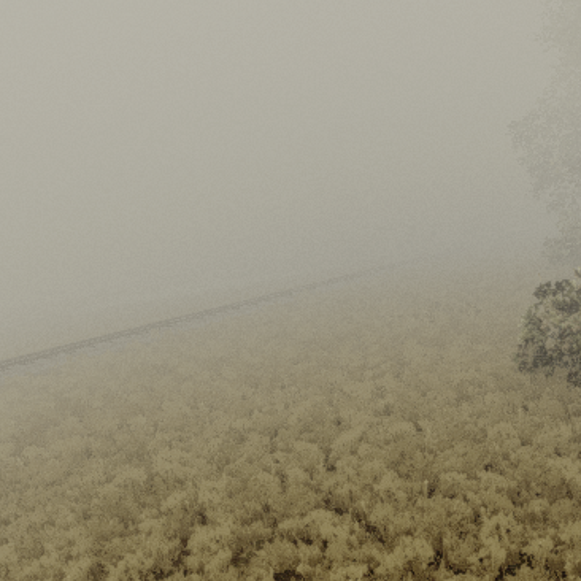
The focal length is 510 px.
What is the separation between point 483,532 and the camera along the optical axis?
672 centimetres

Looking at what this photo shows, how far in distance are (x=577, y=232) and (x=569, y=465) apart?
1060 inches

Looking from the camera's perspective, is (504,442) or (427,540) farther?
(504,442)

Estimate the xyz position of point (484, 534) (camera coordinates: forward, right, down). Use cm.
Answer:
(645, 268, 337)

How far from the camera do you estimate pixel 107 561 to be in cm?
813

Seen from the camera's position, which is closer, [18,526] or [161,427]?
[18,526]

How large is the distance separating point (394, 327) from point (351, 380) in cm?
739

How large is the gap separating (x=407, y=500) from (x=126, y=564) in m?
4.73

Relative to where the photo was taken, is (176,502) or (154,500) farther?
(154,500)

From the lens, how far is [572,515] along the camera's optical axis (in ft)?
23.0

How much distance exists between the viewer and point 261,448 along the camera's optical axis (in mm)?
11481

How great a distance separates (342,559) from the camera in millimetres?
6744

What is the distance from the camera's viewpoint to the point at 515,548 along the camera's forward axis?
6.52 meters

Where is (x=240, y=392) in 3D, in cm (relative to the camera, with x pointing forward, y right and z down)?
(1611, -152, 333)

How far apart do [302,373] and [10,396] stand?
11.7 meters

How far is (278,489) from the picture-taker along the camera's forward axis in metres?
9.13

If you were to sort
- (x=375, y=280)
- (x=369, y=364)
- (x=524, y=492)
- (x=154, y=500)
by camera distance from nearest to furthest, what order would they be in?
1. (x=524, y=492)
2. (x=154, y=500)
3. (x=369, y=364)
4. (x=375, y=280)

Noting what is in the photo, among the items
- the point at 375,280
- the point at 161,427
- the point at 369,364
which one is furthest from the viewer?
the point at 375,280

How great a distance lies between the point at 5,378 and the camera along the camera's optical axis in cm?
2357

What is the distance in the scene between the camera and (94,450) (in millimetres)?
12798

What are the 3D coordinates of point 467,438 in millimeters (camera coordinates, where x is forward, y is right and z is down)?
(9910, 3677, 3099)

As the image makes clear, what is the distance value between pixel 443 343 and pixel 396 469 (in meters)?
9.78
